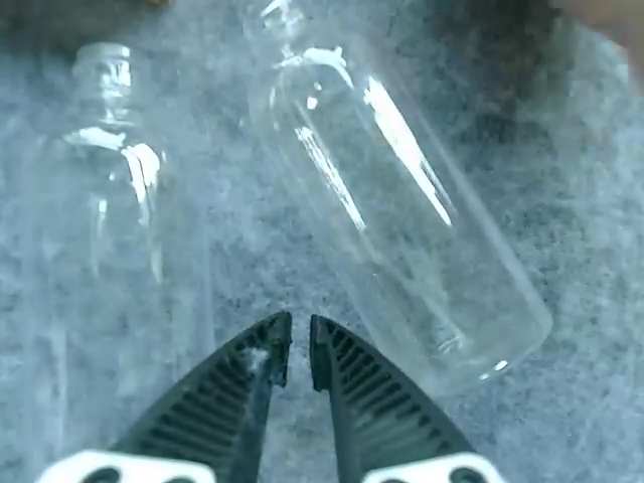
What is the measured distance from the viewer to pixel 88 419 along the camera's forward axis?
124 mm

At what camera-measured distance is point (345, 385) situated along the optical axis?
0.098 metres

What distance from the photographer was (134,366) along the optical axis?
0.127 m

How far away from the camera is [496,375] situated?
138mm

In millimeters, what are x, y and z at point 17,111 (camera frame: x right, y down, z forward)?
(-92, -38, 132)

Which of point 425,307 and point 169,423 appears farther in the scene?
point 425,307

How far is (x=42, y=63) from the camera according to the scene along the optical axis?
0.134m

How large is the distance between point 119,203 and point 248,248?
0.128 feet

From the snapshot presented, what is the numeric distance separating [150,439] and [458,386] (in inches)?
3.56

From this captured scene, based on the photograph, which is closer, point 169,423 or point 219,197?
point 169,423

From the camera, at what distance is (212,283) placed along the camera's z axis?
132 millimetres

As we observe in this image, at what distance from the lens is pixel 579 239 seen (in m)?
0.146

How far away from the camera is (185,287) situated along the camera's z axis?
13.1cm

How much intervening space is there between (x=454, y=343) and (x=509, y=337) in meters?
0.018

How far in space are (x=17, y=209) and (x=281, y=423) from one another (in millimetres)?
96

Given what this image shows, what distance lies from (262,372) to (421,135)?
0.289 feet

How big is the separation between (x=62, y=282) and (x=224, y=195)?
2.00 inches

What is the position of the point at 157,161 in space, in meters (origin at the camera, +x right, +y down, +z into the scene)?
(-0.052, -0.024, 0.135)

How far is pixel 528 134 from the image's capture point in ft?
0.486

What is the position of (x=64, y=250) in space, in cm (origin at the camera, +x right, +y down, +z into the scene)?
(-7.6, 0.2, 12.9)
